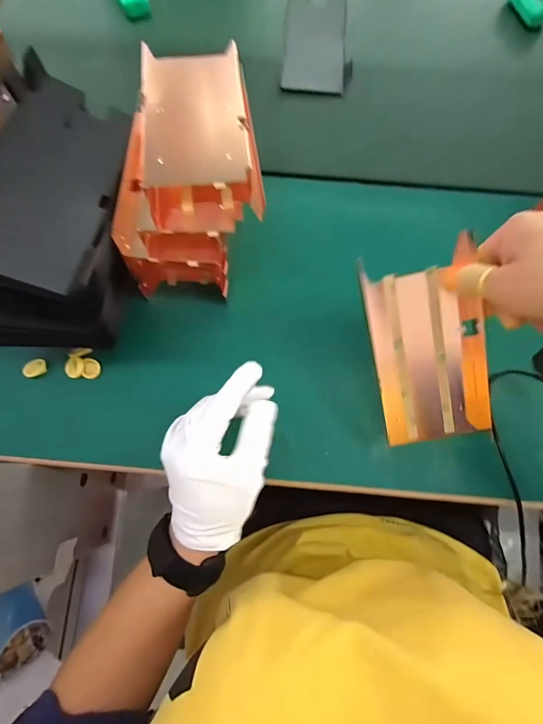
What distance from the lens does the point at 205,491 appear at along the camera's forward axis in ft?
0.761

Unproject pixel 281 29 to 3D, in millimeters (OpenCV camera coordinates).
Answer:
(14, -452, 481)

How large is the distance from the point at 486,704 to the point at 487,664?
0.015 metres

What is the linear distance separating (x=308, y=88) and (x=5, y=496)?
22.07 inches

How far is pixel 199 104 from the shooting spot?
292 mm

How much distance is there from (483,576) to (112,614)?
40.4cm

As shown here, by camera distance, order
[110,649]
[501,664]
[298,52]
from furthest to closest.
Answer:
[298,52] → [110,649] → [501,664]

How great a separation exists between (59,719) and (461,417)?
0.374 m

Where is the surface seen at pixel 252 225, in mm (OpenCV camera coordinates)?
(-22, -162, 422)

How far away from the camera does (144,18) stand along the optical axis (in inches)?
19.33

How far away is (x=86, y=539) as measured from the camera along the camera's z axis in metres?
0.418

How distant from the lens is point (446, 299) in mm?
281

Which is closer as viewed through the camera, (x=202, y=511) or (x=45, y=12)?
(x=202, y=511)

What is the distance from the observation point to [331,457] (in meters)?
0.320

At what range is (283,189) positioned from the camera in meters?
0.434

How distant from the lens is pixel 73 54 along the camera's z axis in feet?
1.681

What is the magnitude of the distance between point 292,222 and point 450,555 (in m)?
0.424

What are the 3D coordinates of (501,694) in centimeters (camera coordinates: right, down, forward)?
(10.3, 14.9, 15.9)

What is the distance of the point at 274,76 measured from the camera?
0.446 metres

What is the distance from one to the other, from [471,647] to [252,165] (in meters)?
0.328

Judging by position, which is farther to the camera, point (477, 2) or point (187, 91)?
point (477, 2)

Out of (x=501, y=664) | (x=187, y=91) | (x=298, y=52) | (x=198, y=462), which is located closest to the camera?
(x=501, y=664)

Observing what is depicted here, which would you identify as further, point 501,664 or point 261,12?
point 261,12
